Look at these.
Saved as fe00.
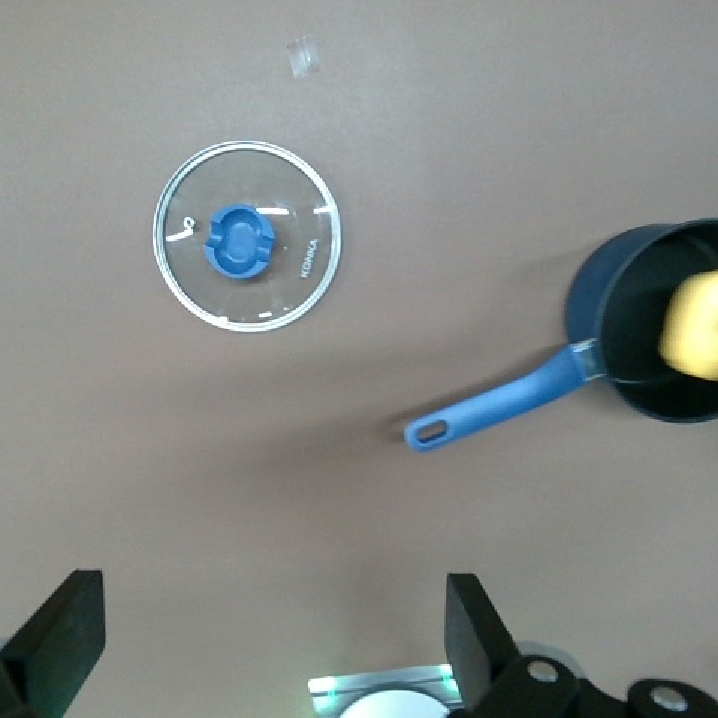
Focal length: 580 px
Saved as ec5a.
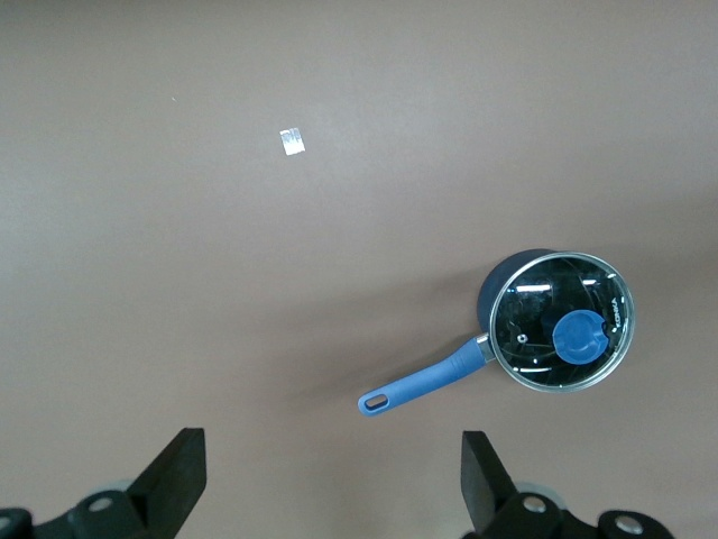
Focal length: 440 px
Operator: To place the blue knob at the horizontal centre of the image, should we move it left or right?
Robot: Left
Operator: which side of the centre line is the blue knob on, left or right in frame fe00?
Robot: Left
